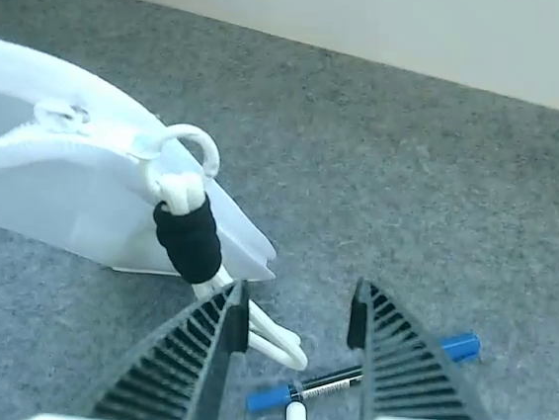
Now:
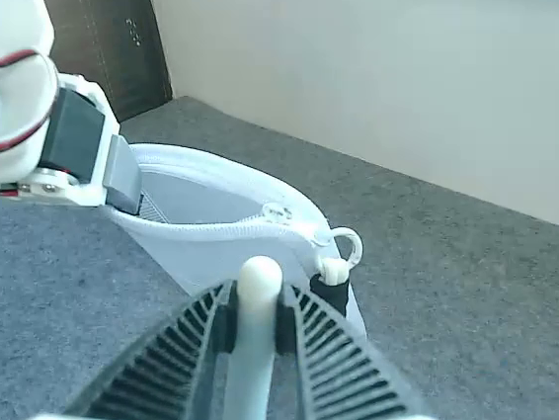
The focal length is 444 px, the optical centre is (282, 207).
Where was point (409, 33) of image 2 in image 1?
out of view
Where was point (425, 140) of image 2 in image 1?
[334, 0]
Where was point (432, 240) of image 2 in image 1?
[347, 124]
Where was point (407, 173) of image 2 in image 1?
[317, 44]
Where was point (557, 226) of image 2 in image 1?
[482, 91]
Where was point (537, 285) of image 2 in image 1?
[462, 162]
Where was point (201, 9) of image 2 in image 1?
out of view
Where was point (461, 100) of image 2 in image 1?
out of view
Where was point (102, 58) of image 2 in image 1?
out of view
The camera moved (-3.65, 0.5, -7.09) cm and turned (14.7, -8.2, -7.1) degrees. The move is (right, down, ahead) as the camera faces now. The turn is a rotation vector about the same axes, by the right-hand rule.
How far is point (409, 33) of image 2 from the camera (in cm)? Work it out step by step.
In image 1: out of view, so can't triangulate
Depth ≈ 46.6 cm
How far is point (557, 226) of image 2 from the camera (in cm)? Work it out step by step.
In image 1: (482, 91)
Lens distortion: small
With the camera's turn undone = (482, 91) rotated by (-14.7, 8.2, 7.1) degrees = (564, 234)
Shift in y = 234 - 226 = 8 px, too small to triangulate
Depth ≈ 46.3 cm
